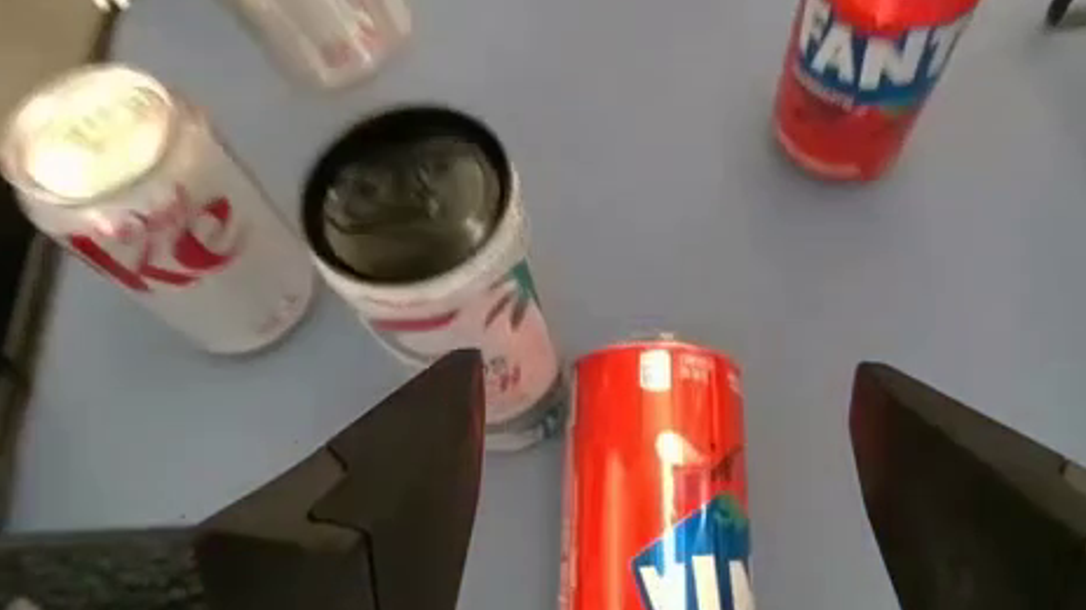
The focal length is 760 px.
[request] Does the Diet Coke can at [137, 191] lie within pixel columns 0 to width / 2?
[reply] Yes.
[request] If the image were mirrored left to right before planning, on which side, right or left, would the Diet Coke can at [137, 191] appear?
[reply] Right.
